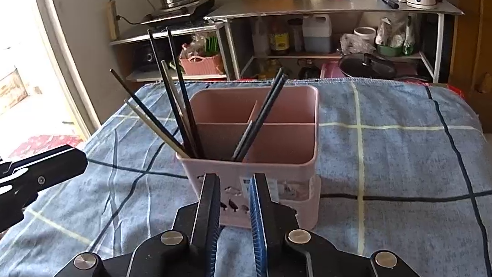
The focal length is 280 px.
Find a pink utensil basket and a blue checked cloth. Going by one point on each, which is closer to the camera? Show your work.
Pink utensil basket: pixel (283, 151), depth ≈ 29.8 cm
Blue checked cloth: pixel (403, 161), depth ≈ 34.8 cm
Depths: 29.8 < 34.8
Closer: pink utensil basket
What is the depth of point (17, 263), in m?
0.296
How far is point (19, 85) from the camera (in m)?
3.291
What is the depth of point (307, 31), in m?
1.489
